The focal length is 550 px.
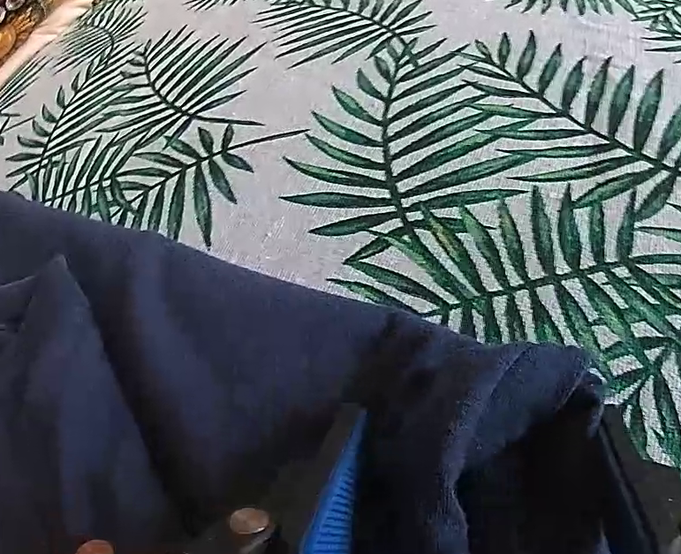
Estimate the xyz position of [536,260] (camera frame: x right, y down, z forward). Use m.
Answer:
(0.053, -0.005, 0.143)

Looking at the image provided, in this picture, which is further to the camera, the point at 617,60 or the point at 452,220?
the point at 617,60

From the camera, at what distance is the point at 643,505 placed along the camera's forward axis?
2.74 inches

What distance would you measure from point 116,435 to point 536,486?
3.96 inches

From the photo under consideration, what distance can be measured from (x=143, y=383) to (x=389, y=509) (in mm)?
71

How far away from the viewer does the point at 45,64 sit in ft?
1.085

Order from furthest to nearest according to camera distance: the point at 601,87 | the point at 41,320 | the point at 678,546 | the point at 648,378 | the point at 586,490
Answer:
the point at 601,87 > the point at 41,320 > the point at 648,378 > the point at 586,490 > the point at 678,546

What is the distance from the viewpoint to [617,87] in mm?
175

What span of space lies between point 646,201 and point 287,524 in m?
0.134

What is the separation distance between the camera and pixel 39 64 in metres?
0.335

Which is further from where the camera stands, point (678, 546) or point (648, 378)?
point (648, 378)

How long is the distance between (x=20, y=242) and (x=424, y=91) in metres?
0.162

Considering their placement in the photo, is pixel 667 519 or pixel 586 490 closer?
pixel 667 519

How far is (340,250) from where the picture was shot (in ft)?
0.532

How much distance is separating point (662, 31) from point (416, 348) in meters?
0.187

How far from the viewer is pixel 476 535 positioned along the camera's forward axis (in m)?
0.096

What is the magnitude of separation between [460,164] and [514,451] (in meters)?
0.098

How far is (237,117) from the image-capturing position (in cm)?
21.5

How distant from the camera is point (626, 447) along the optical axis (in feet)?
0.274

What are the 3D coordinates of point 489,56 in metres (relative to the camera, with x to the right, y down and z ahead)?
(0.056, -0.089, 0.201)

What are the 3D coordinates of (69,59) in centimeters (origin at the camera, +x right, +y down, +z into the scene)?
(-19.2, -14.1, 31.8)

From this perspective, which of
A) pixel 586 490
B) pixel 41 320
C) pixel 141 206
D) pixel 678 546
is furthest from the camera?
pixel 141 206

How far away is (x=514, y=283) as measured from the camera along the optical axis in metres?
0.140
